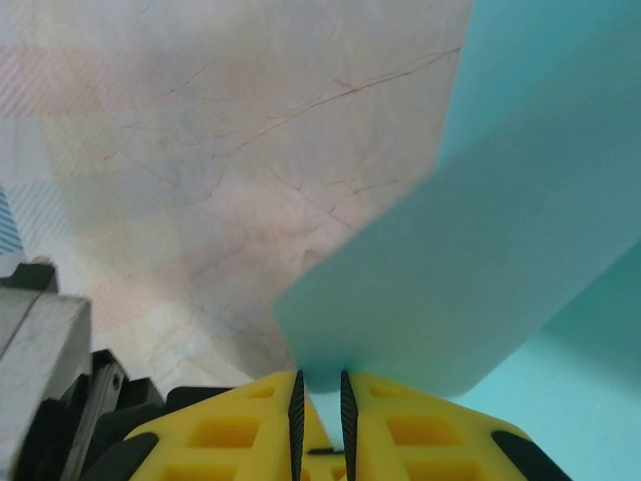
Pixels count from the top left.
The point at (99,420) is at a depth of 12.6 centimeters.
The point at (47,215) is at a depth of 37.9 centimeters.
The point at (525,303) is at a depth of 9.2 centimeters.
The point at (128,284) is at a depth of 28.2 centimeters.
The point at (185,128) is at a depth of 17.3 centimeters.
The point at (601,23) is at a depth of 7.0 centimeters.
